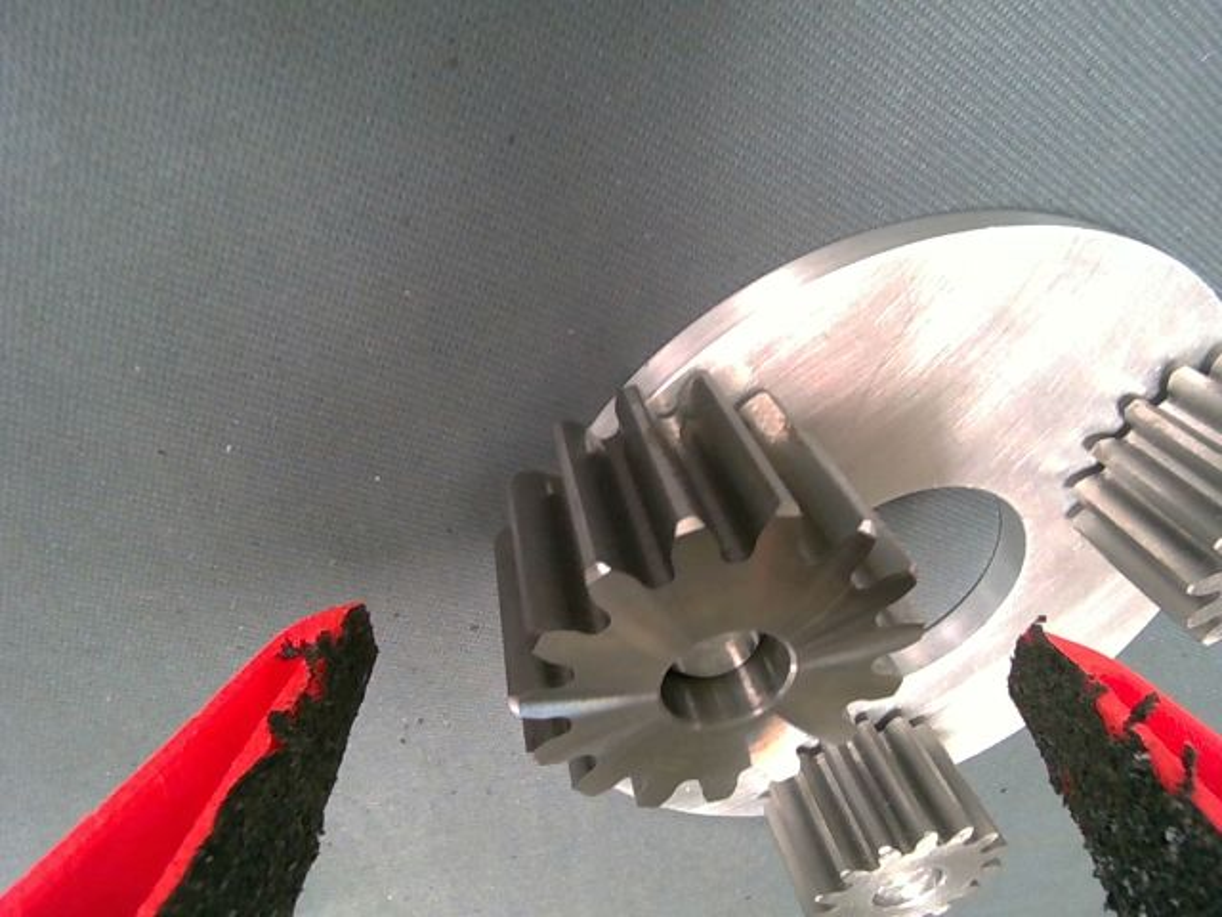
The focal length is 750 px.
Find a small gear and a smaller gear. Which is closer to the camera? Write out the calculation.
Small gear: at (701, 581), depth ≈ 7.6 cm
Smaller gear: at (881, 830), depth ≈ 13.8 cm
Depths: 7.6 < 13.8
Closer to the camera: small gear
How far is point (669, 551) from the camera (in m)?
0.073
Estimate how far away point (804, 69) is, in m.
0.087
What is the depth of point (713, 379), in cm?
9.6
